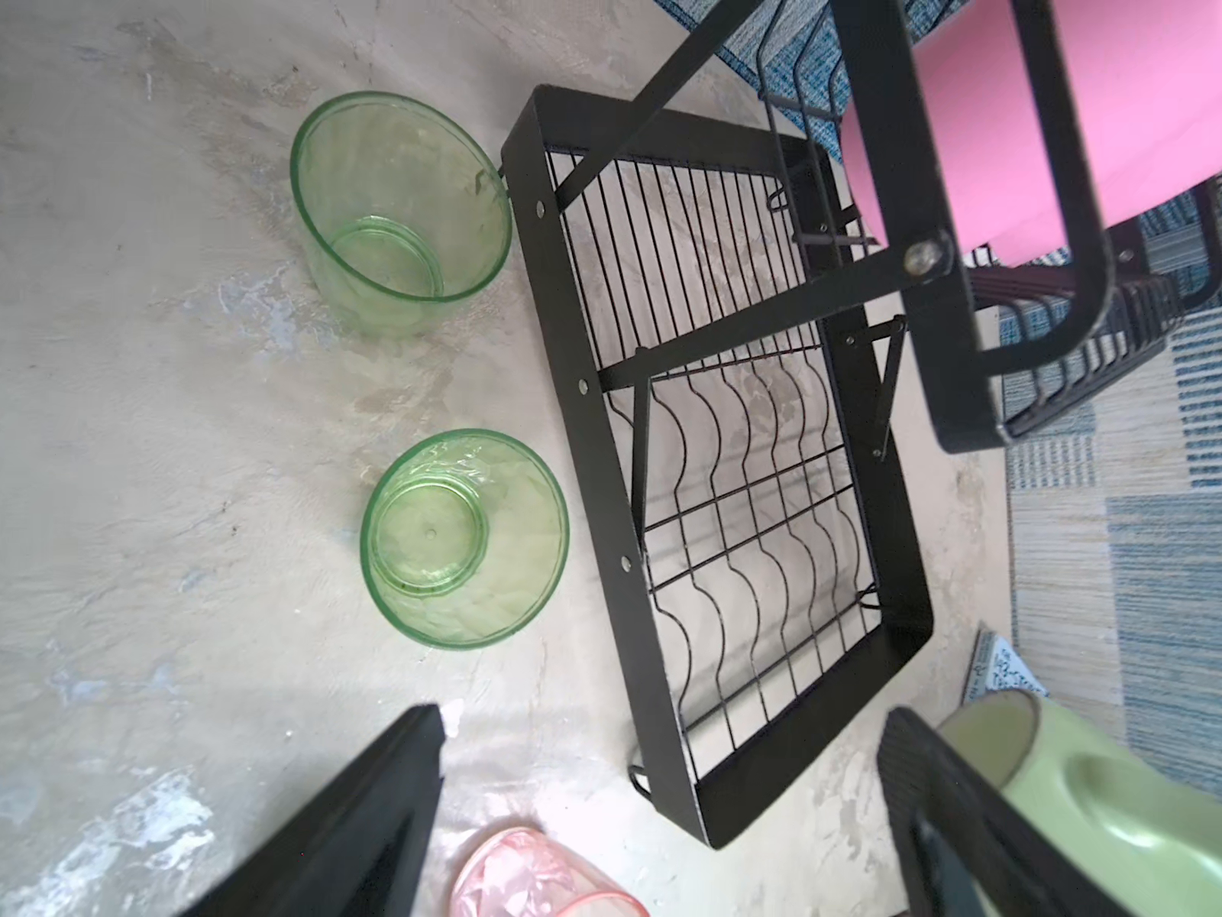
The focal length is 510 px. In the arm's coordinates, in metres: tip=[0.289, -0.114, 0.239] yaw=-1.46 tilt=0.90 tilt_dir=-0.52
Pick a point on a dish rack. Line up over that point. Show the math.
Dish rack: at (706, 265)
Going straight down, the gripper lands at: (413, 627)
Gap right in the image ≈ 0.194 m
Gap up in the image ≈ 0.253 m
Image right, in the arm's axes = (cos(yaw), sin(yaw)) = (cos(-1.46), sin(-1.46)) = (0.111, -0.994)
Image up, in the arm's axes = (-sin(yaw), cos(yaw)) = (0.994, 0.111)
Move = gap right * image right + gap up * image up = 0.194 * (0.111, -0.994) + 0.253 * (0.994, 0.111) = (0.273, -0.165) m
Goal = tip + move = (0.289, -0.114) + (0.273, -0.165) = (0.562, -0.279) m
Distance to move = sqrt(0.273^2 + (-0.165)^2) = 0.319 m
Lined up already (within 0.02 m)? 0.319 >= 0.02, so no
